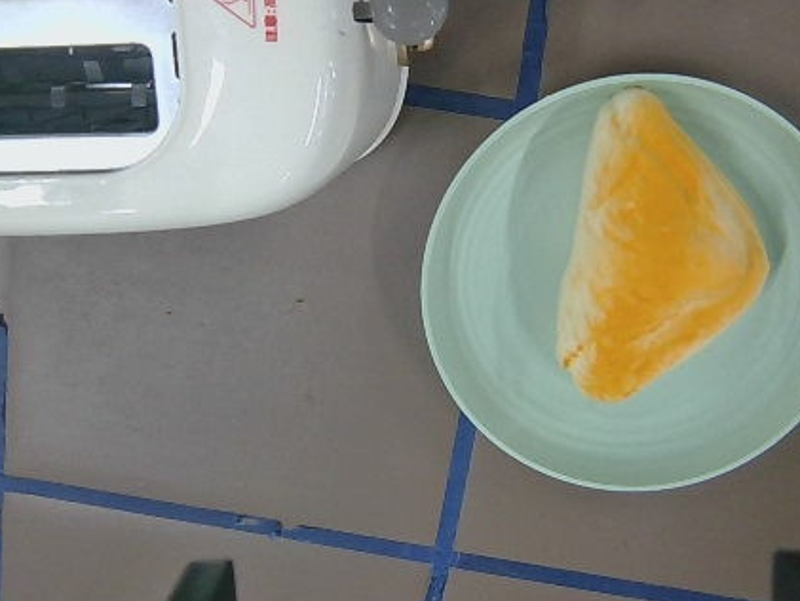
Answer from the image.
the depth move for the green plate at pixel 730,398 to reach the toaster, relative to the camera, is closer
The vertical direction in the picture that takes the toaster to the green plate at pixel 730,398 is down.
The green plate at pixel 730,398 is out of line with the gripper, and to fix that it must be moved in the image to the left.
Horizontal move in the image needed to bring the green plate at pixel 730,398 to the toaster: left.
